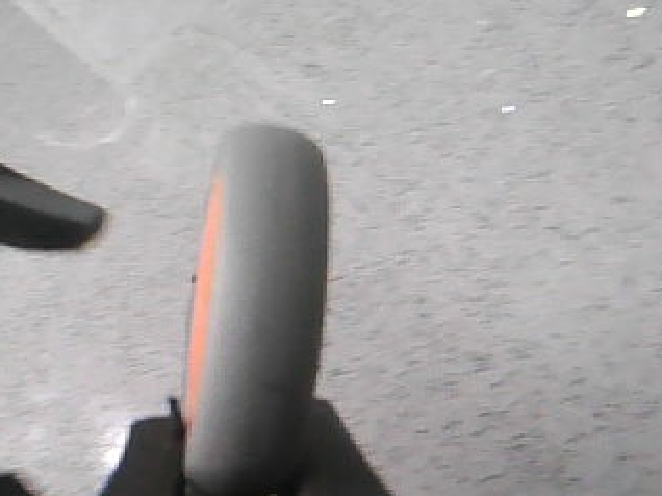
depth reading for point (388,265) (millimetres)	478
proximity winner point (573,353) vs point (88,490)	point (573,353)
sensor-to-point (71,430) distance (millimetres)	569
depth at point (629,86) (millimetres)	447
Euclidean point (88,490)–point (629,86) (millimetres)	330
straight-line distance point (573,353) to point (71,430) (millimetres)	303
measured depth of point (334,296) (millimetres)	490
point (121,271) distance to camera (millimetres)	631
